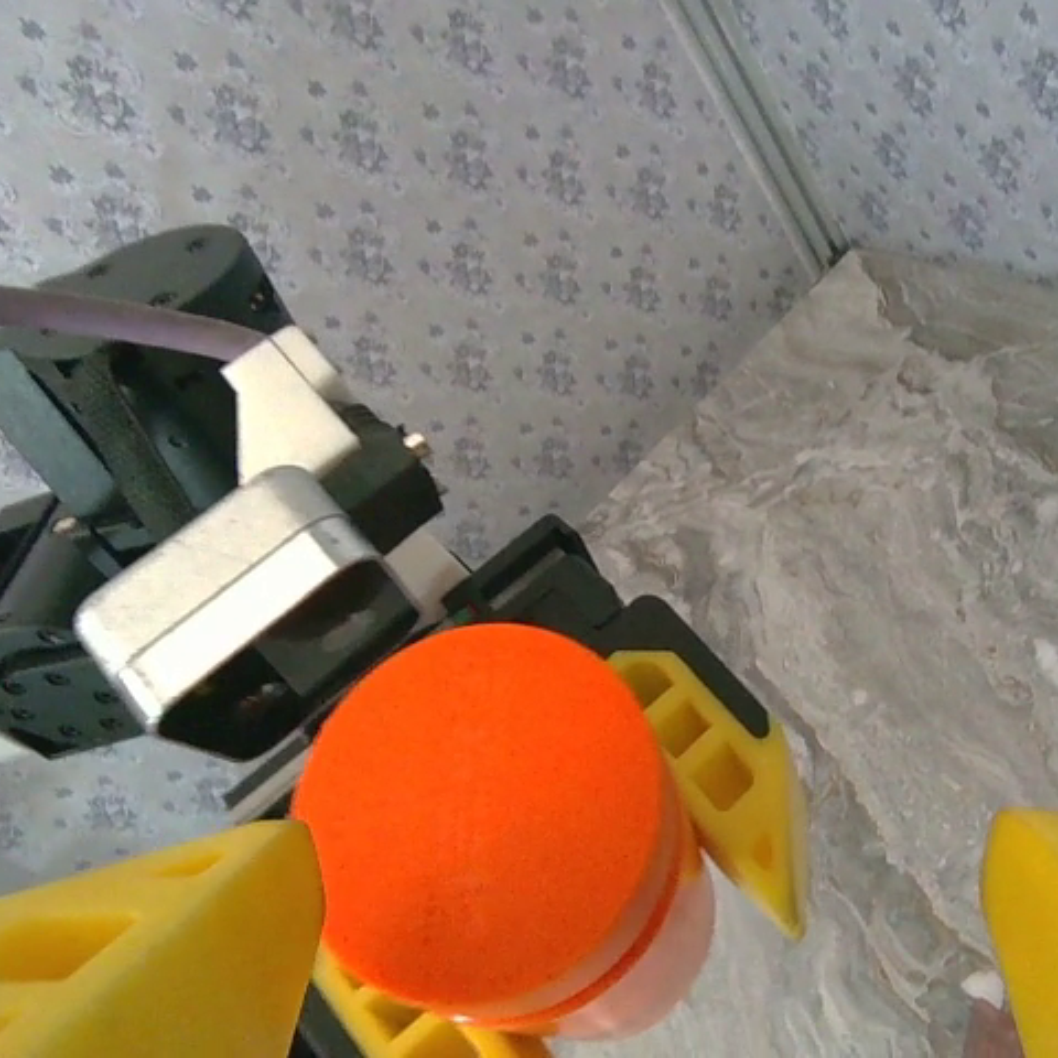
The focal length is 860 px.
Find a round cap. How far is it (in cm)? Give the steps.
Pixel: (486, 787)
Opposite edges: (444, 634), (527, 995)
Apparent span = sqrt((527 - 444)^2 + (995 - 634)^2) = 370 px
Real span: about 4.8 cm
Distance = focal length * real span / apparent span = 860 * 4.8 / 370 = 11.2 cm
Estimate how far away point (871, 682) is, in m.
0.547
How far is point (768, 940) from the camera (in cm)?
48.2
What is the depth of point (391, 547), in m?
0.156
